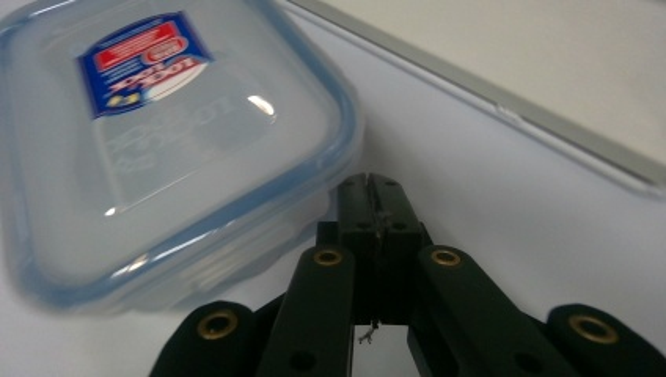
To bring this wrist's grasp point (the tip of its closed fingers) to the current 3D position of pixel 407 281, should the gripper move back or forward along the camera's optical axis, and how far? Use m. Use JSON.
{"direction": "back", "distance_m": 0.036}

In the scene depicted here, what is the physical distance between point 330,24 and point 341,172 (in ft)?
0.304

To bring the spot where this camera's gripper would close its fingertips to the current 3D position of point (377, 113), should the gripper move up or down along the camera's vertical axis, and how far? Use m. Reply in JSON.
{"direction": "up", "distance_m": 0.039}

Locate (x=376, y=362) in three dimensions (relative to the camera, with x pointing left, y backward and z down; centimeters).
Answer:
(-1.2, -9.6, 4.9)

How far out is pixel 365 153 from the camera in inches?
5.23

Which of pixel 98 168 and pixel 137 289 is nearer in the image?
pixel 137 289

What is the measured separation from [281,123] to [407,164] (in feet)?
0.178

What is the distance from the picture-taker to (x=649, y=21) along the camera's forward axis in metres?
0.138

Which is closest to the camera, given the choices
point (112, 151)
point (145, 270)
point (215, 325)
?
point (215, 325)

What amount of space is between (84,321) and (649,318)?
6.88 inches

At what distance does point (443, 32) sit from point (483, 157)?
59mm

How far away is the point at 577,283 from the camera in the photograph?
110 mm

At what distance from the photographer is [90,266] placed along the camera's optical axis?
11.1cm

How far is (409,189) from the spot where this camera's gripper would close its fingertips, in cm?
2.9

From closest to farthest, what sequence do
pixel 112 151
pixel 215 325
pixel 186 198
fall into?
pixel 215 325, pixel 186 198, pixel 112 151

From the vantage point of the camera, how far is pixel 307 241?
120mm

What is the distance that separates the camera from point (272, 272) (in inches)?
4.45

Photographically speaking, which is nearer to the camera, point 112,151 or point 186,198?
point 186,198

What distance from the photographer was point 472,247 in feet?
0.389

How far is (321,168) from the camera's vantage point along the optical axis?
12.0cm

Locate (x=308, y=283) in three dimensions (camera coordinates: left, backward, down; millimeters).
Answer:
(4, -64, 18)

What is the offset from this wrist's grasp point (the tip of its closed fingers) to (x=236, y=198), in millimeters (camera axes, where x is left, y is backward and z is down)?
(42, -6, -3)

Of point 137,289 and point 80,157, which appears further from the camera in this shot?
point 80,157

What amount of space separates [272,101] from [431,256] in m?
0.108

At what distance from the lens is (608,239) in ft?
0.377

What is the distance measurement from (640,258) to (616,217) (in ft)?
0.048

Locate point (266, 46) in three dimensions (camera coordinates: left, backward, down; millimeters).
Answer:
(33, -172, -71)
